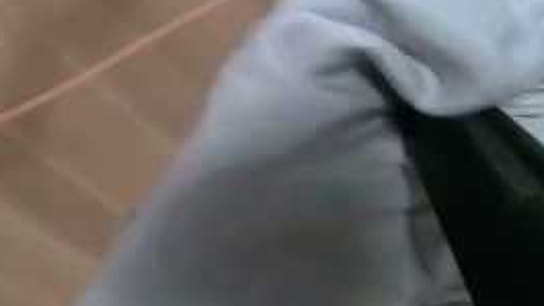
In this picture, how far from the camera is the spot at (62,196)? 81.5 centimetres
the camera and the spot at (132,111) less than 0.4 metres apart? Nope
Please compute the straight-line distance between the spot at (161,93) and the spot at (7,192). 25.0 centimetres
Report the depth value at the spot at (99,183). 85.2 centimetres
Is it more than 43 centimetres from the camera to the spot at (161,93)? Yep
